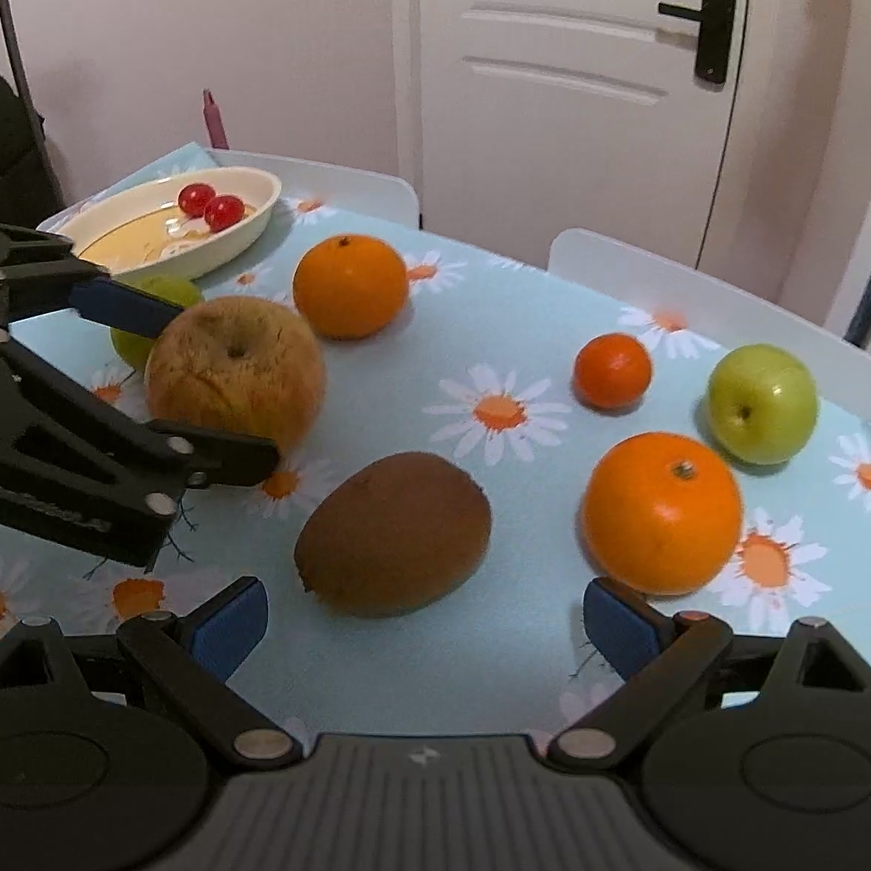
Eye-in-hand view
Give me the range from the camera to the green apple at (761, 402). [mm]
198 mm.
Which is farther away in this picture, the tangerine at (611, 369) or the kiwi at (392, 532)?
The tangerine.
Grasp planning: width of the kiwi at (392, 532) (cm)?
6.4 cm.
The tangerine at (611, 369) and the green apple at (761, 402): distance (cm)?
6.9 cm.
